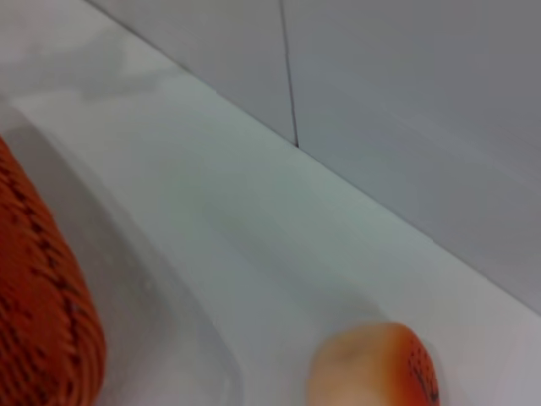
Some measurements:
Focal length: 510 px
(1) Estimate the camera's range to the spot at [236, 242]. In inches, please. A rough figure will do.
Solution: roughly 13 inches
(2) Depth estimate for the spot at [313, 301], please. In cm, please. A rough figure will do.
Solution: roughly 29 centimetres
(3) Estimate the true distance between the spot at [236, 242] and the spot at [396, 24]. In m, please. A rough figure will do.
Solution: roughly 0.16 metres
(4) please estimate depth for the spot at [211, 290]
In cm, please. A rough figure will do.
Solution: roughly 30 centimetres
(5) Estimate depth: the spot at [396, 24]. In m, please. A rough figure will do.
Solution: roughly 0.22 metres
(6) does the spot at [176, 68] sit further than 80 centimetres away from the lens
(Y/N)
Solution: N
